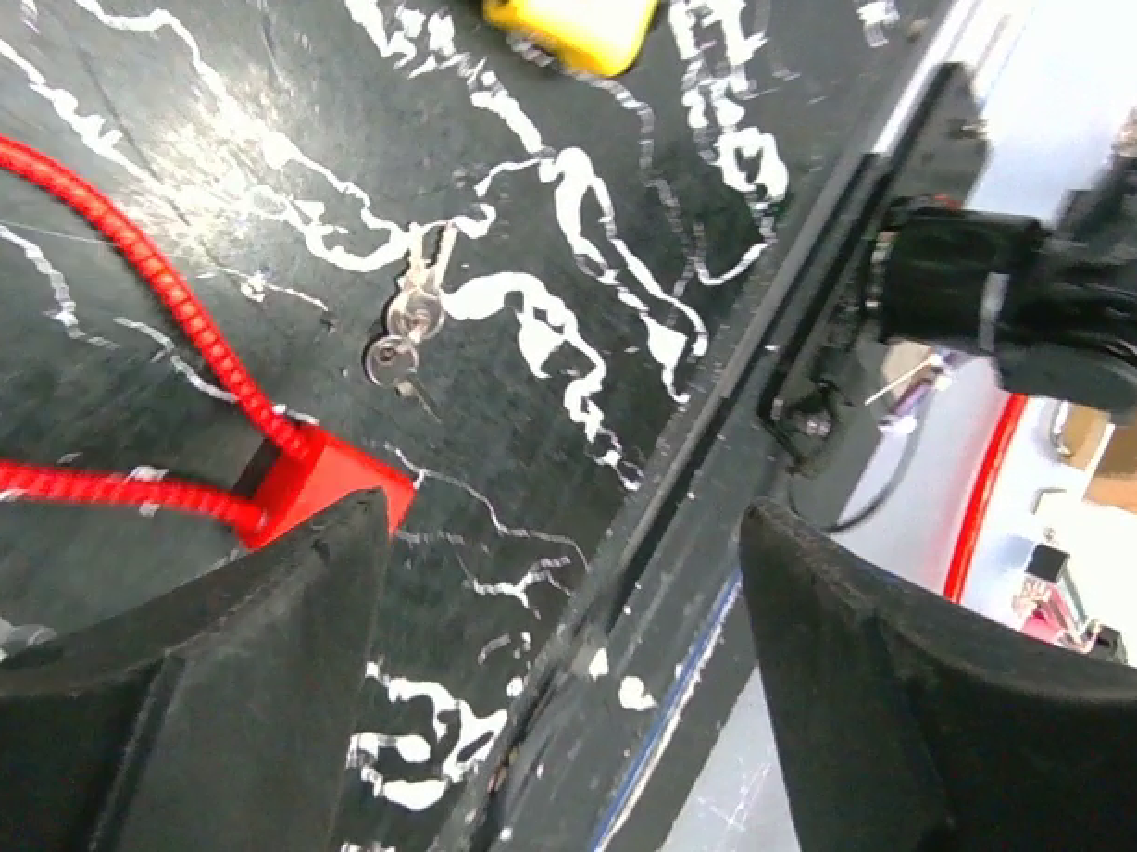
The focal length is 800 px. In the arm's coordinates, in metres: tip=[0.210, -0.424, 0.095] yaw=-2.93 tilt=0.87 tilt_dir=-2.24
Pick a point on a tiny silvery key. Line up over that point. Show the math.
Tiny silvery key: at (404, 325)
Going straight down, the gripper lands at: (334, 392)
Gap right in the picture ≈ 0.023 m
Gap up in the picture ≈ 0.015 m
Picture right, in the arm's axes = (cos(yaw), sin(yaw)) = (cos(-2.93), sin(-2.93)) = (-0.978, -0.210)
Picture up, in the arm's axes = (-sin(yaw), cos(yaw)) = (0.210, -0.978)
Move = gap right × picture right + gap up × picture up = 0.023 × (-0.978, -0.210) + 0.015 × (0.210, -0.978) = (-0.019, -0.019) m
Goal = tip + move = (0.210, -0.424) + (-0.019, -0.019) = (0.191, -0.443) m
Length of the move = √((-0.019)² + (-0.019)²) = 0.027 m
Lined up already (within 0.02 m)? 0.027 ≥ 0.02, so no
